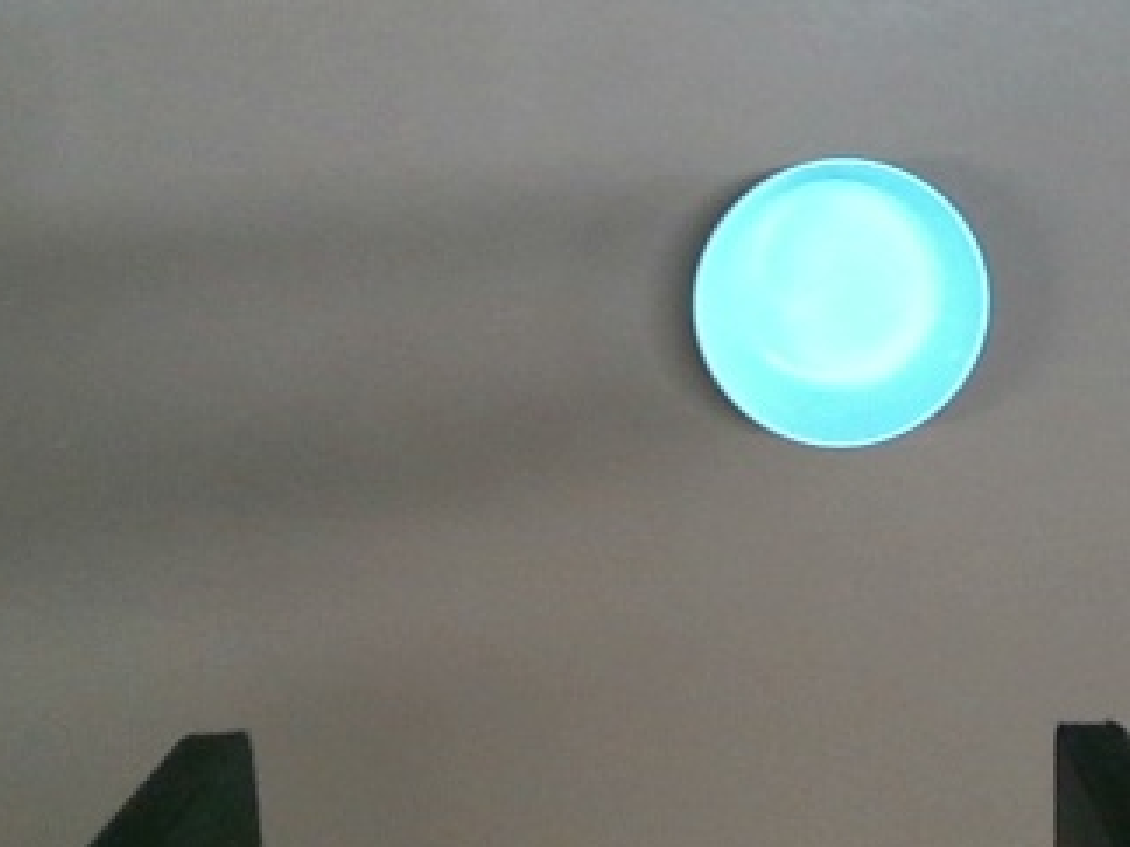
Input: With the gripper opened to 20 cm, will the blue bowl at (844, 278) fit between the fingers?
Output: yes
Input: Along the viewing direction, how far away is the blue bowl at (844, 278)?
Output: 59.1 cm
